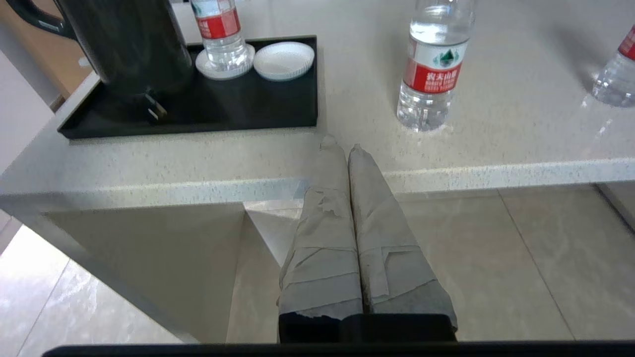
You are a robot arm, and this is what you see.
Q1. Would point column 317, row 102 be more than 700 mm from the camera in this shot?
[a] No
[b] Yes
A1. [a] No

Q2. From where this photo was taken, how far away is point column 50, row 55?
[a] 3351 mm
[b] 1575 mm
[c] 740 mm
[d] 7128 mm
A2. [b] 1575 mm

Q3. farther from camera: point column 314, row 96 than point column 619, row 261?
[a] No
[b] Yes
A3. [a] No

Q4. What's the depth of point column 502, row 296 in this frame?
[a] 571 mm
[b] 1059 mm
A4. [b] 1059 mm

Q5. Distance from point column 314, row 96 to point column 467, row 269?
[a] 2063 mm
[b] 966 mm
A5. [b] 966 mm

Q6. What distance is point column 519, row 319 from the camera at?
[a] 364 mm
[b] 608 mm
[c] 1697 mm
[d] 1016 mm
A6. [d] 1016 mm

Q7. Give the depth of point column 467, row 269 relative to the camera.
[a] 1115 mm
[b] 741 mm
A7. [a] 1115 mm

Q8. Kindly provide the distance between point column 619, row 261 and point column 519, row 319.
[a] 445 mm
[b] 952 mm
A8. [a] 445 mm

